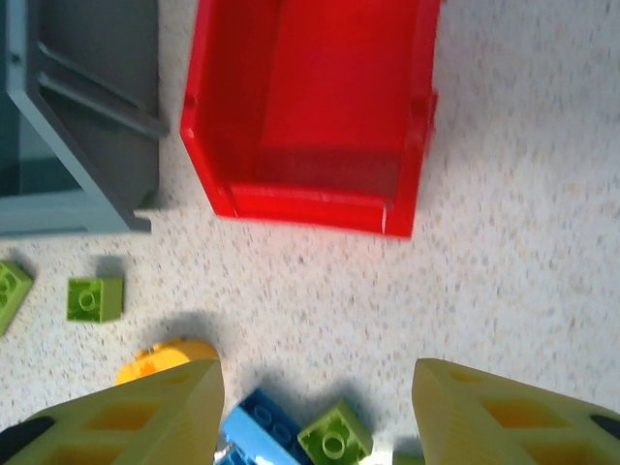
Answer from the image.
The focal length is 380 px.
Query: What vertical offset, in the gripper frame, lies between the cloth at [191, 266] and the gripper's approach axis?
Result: Not found.
